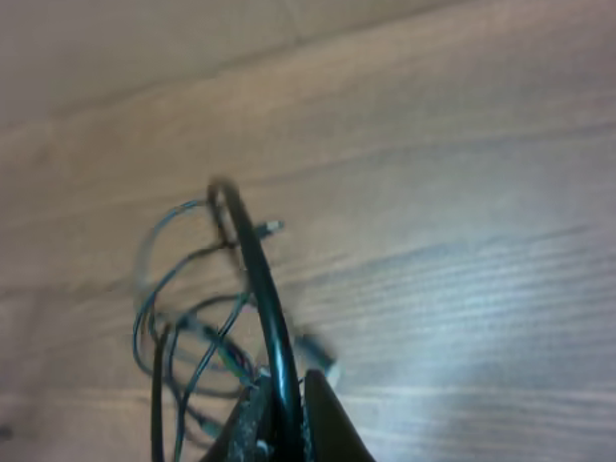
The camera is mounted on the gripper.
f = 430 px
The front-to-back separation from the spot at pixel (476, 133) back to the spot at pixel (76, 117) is 18.9 centimetres.
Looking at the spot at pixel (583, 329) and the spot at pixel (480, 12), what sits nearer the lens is the spot at pixel (583, 329).
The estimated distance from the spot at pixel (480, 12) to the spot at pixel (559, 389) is 35.8 centimetres.
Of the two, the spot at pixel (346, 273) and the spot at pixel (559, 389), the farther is the spot at pixel (346, 273).
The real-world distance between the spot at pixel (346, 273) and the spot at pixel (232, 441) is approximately 34.1 centimetres.
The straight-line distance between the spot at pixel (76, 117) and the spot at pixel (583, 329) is 63.5 centimetres.
